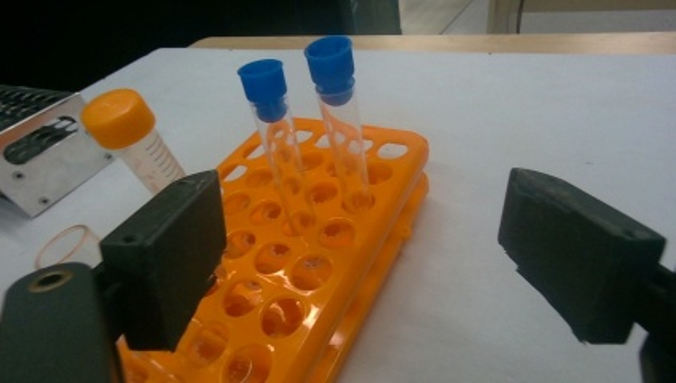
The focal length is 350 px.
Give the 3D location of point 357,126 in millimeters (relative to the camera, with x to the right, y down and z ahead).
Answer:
(8, -26, 138)

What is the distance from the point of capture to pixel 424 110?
12.34 inches

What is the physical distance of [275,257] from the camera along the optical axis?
0.543 ft

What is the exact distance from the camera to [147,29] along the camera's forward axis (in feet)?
3.26

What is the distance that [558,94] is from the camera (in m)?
0.29

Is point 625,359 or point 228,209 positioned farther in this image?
point 228,209

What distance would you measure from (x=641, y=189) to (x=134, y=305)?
0.839 ft

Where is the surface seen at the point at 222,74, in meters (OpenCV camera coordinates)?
(-0.163, -0.166, 0.491)

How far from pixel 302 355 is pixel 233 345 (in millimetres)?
28

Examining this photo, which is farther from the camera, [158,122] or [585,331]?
[158,122]

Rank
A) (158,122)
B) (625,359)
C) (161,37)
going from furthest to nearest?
(161,37) → (158,122) → (625,359)

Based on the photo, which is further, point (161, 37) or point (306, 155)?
point (161, 37)

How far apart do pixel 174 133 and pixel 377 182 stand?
0.29m

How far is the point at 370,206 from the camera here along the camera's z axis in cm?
17.1

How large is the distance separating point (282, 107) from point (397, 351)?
4.95 inches

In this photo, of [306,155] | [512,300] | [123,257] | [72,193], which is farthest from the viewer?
[72,193]

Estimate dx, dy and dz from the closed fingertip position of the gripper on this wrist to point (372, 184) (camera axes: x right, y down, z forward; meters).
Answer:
(0.010, -0.010, 0.080)

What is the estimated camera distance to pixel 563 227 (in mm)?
74

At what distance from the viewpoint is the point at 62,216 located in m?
0.31

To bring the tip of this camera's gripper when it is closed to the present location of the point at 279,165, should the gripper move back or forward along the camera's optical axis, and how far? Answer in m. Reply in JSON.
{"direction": "forward", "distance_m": 0.037}

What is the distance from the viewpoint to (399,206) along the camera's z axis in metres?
0.18

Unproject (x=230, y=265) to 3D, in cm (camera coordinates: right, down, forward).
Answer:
(-5.0, 3.5, 16.3)

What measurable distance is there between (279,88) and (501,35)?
423 mm

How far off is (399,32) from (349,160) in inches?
85.79

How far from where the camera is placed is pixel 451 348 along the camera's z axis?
0.536 ft

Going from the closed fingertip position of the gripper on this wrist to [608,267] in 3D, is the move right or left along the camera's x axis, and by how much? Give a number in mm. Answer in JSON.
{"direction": "right", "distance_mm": 42}

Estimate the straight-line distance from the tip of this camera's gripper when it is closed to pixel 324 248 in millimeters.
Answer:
53
